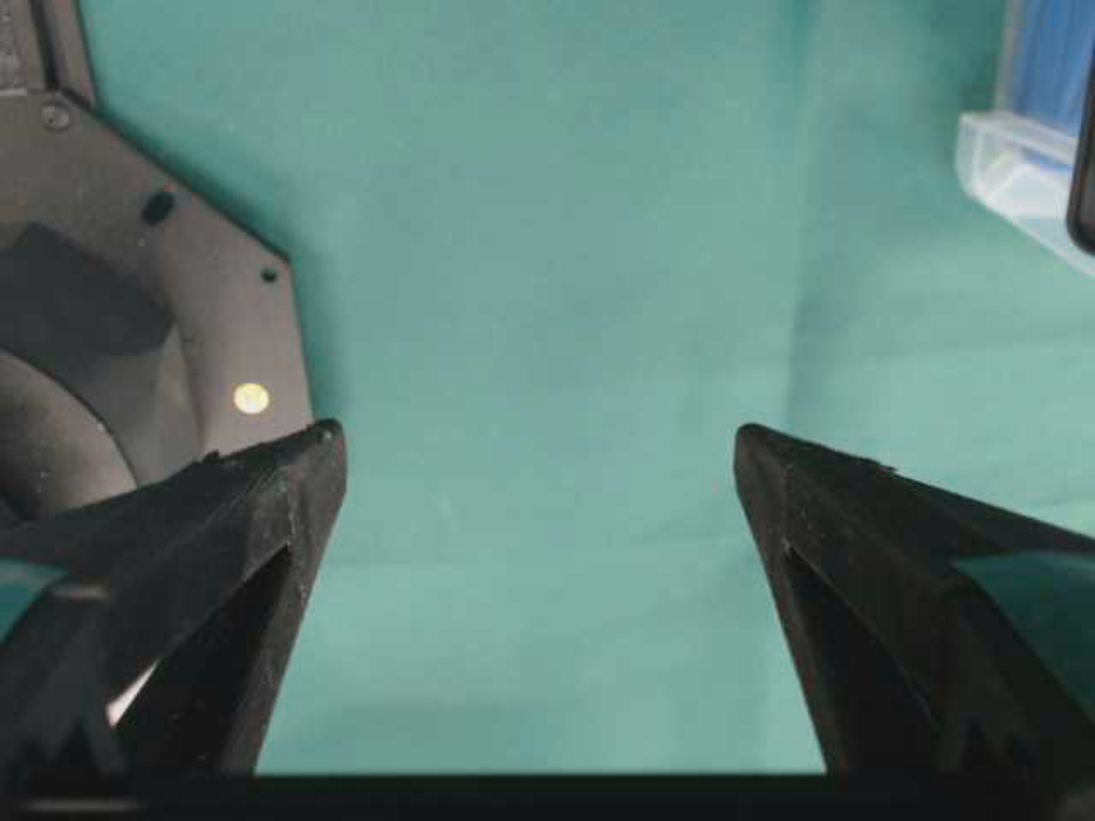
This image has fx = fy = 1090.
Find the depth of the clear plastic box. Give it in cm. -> It's roughly 34.8 centimetres from the lens.
